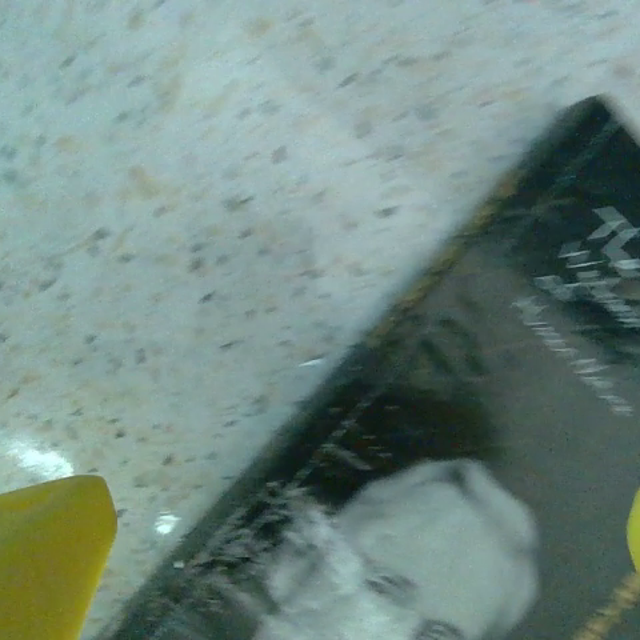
What's the remaining forward stroke to the black book at (536, 440), in mm?
31 mm
Is the black book at (536, 440) leftward or rightward of the gripper?
Right
